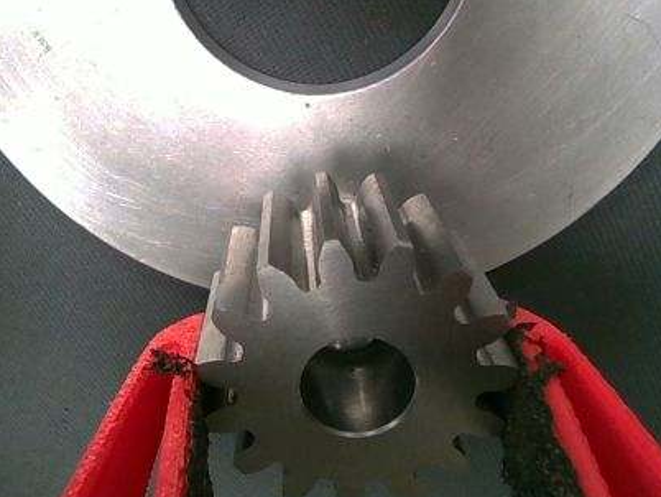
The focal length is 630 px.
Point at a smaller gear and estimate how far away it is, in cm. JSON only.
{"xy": [306, 349], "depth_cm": 7.7}
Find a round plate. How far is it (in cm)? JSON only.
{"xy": [576, 38], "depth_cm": 10.7}
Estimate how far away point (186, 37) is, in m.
0.11
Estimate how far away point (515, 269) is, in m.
0.13
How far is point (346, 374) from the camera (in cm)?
8.9
